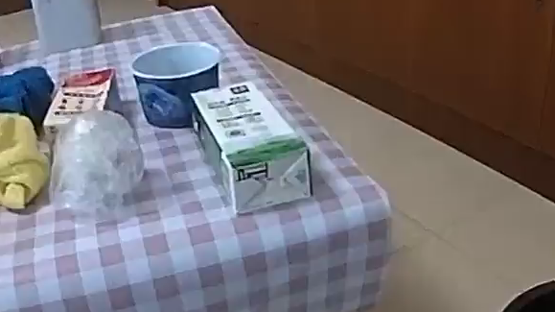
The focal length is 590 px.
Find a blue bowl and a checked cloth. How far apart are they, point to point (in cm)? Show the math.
Blue bowl: at (174, 81), depth ≈ 46.8 cm
Checked cloth: at (133, 274), depth ≈ 35.1 cm
Offset across the image ≈ 13.5 cm
Depth offset = 46.8 - 35.1 = 11.7 cm
Total distance = sqrt(offset across the image^2 + depth offset^2) = sqrt(13.5^2 + 11.7^2) = 17.9 cm
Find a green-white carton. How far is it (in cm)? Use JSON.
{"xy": [252, 149], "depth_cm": 37.8}
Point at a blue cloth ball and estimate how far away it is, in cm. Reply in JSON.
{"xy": [19, 94], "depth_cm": 47.5}
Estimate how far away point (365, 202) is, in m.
0.39
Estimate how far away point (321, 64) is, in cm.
169.3
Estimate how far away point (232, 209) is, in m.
0.39
